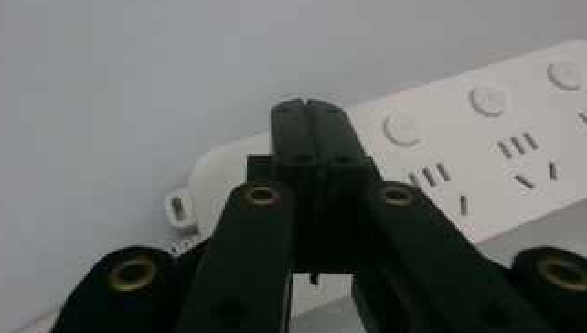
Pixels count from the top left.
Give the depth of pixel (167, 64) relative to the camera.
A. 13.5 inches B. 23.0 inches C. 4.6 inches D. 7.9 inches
D

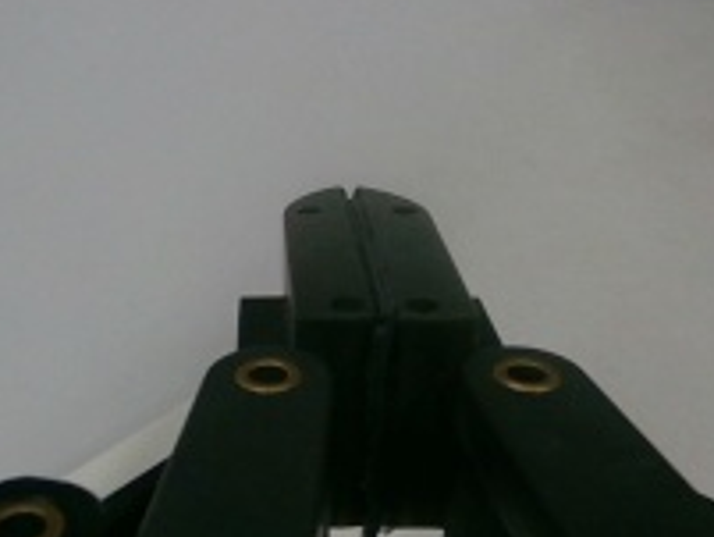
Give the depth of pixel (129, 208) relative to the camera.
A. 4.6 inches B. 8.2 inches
B

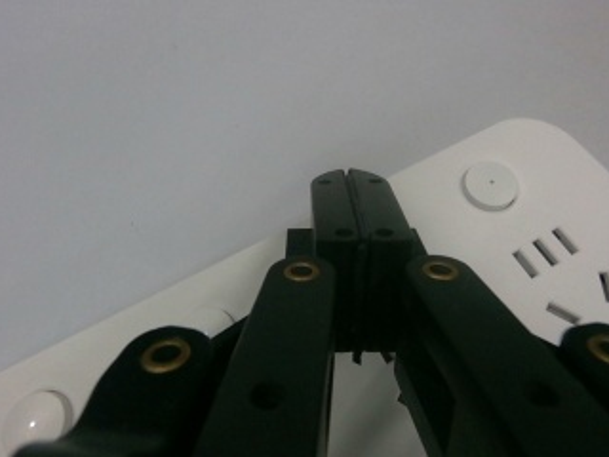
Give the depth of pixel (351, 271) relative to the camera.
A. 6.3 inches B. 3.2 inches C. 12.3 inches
B

